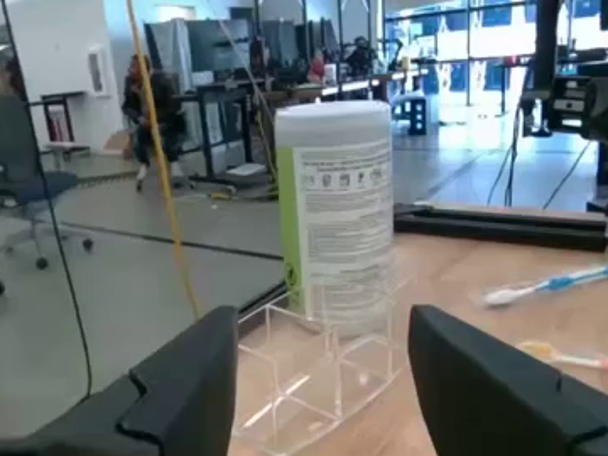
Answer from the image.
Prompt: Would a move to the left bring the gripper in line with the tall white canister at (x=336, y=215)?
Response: no

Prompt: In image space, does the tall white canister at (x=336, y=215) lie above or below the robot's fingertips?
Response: In the frame, the tall white canister at (x=336, y=215) is above the robot's fingertips.

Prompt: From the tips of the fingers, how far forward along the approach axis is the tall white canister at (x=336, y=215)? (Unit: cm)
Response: I'd say 36.8 centimetres.

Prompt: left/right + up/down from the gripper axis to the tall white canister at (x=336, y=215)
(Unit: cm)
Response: Move 4.9 centimetres to the right and 10.1 centimetres down.

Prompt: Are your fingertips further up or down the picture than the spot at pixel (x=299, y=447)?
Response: The fingertips are further up in the picture.

